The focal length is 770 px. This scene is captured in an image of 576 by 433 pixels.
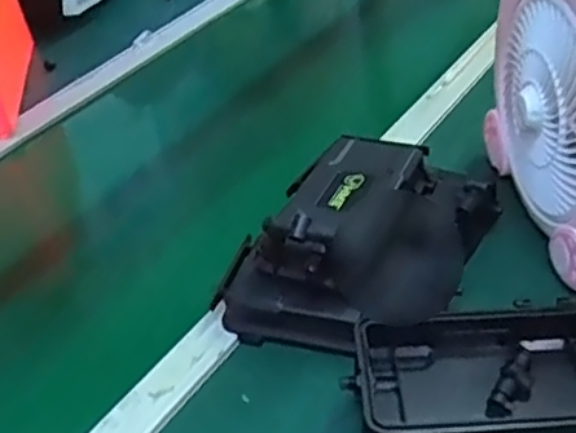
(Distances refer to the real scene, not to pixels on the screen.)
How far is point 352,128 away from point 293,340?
65.23 inches

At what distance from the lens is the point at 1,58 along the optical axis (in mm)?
941

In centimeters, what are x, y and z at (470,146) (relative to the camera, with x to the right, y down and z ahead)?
(22.1, -8.5, 93.0)

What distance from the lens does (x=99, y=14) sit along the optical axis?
119.2cm

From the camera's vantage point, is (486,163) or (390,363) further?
(486,163)

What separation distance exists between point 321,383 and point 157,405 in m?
0.123

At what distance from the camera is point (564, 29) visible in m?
0.553

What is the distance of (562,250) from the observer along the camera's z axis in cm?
60.1

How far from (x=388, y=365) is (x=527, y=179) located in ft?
0.694

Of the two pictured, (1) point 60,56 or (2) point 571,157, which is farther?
(1) point 60,56

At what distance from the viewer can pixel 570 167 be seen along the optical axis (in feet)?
1.902

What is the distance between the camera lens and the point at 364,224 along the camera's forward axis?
622 millimetres

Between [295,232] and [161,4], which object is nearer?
[295,232]

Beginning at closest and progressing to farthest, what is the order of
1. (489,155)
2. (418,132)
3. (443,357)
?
1. (443,357)
2. (489,155)
3. (418,132)

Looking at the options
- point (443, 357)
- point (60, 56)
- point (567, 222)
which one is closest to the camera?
point (443, 357)

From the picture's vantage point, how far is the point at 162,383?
0.596 meters

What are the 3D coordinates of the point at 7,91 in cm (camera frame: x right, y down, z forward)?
(-34.4, -15.4, 94.6)

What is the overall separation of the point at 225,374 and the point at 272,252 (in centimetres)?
9.9

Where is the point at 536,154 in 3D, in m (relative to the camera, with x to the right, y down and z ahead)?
(0.201, -0.050, 0.619)

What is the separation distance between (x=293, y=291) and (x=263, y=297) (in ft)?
0.084

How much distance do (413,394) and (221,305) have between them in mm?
174

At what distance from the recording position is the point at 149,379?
0.599 m

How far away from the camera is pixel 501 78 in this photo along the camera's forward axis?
691mm
